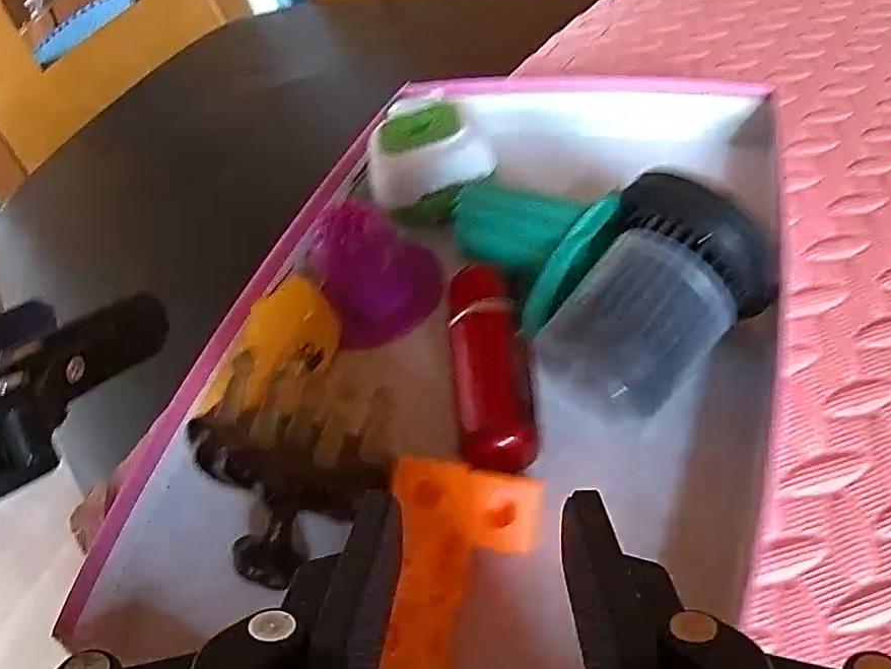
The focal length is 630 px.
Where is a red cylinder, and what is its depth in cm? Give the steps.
Position in the image: (488, 364)
Edge pixels: (452, 374), (528, 367)
Span in pixels = √((528 - 452)² + (374 - 367)²) = 76 px
Real span ≈ 2.3 cm
Distance = focal length · real span / span in pixels = 630 · 2.3 / 76 = 19.1 cm
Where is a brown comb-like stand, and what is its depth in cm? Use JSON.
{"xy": [290, 466], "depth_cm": 15.2}
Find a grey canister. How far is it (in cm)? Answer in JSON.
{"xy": [658, 293], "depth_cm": 16.4}
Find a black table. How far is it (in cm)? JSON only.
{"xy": [189, 141], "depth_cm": 53.6}
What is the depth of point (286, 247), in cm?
24.9
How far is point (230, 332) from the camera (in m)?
0.227
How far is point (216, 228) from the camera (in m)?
0.382
